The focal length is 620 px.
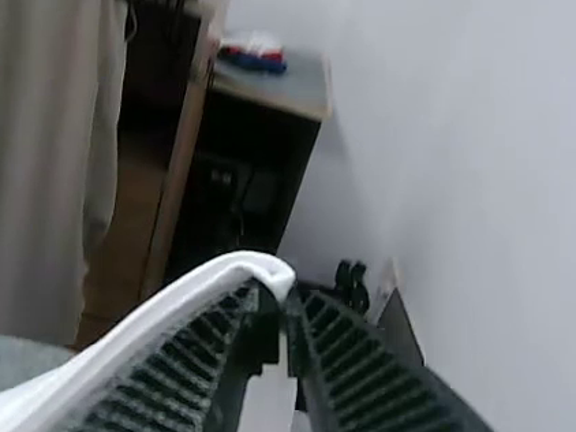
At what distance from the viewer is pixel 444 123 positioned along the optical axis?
1.303 meters

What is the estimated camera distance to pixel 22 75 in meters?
0.695

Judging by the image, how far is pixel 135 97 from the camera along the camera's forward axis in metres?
1.038

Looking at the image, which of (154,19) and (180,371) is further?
(154,19)

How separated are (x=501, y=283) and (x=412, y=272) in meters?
0.372

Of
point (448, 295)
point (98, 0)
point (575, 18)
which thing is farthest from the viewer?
point (448, 295)

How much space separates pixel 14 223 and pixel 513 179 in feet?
2.342

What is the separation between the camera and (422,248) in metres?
1.277

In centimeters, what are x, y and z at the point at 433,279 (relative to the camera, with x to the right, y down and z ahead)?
(28.0, 12.2, 119.3)

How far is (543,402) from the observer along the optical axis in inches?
30.28

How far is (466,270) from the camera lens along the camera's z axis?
41.68 inches

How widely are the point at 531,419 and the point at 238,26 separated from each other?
3.326 feet

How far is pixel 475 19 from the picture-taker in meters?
1.249

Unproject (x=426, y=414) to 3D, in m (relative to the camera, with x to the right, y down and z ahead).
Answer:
(0.021, 0.030, 0.094)

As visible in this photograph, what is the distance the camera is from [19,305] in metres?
0.823

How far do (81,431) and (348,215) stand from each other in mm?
1430

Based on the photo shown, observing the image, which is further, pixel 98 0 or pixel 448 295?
pixel 448 295

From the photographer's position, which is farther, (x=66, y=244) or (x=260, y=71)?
(x=260, y=71)

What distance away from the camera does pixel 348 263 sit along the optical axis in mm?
1534

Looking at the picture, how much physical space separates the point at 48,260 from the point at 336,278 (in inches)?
34.70

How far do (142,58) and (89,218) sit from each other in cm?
29.9

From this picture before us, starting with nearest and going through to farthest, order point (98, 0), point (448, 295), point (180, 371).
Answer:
1. point (180, 371)
2. point (98, 0)
3. point (448, 295)

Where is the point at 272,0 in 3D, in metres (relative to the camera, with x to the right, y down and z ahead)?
(-0.035, -0.482, 1.369)
